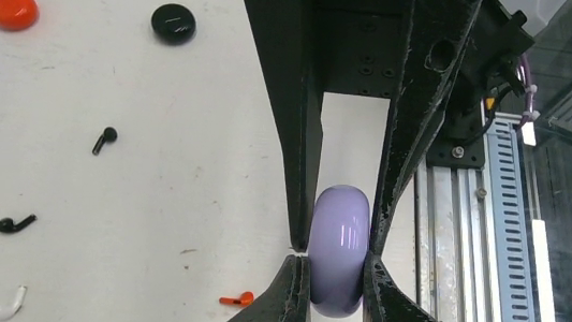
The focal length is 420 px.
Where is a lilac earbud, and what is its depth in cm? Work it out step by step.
Pixel: (340, 229)
Edge pixels: (329, 315), (345, 185)
Size in pixels = sqrt((345 - 329)**2 + (315 - 185)**2) = 131 px
True size ~ 4.6 cm
Distance from the camera = focal length * true size / size in pixels = 420 * 4.6 / 131 = 14.7 cm
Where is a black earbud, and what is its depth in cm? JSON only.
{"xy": [6, 225], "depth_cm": 39.3}
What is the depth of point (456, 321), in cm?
43.3
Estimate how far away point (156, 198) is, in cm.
42.8
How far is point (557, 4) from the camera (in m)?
0.36
